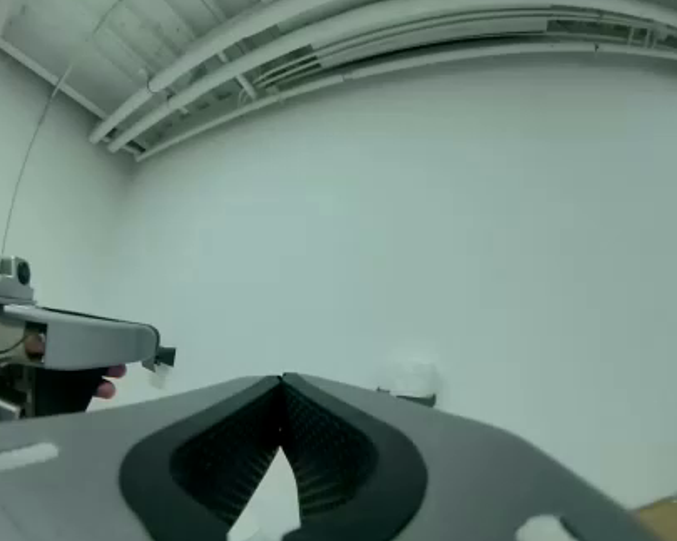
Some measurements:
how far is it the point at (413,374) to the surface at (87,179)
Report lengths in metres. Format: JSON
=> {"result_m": 2.577}
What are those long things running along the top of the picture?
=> They are pale pipes running along beneath the ceiling.
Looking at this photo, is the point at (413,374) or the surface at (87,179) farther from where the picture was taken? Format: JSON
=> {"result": "surface at (87,179)"}
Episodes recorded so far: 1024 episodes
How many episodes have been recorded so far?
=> 1024 episodes
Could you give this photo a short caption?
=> A wrist-level view past a gripper toward a blank pale wall, with pipes running overhead.
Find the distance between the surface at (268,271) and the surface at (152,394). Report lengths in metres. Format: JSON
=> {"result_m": 0.924}
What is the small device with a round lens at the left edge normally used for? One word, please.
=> Filming
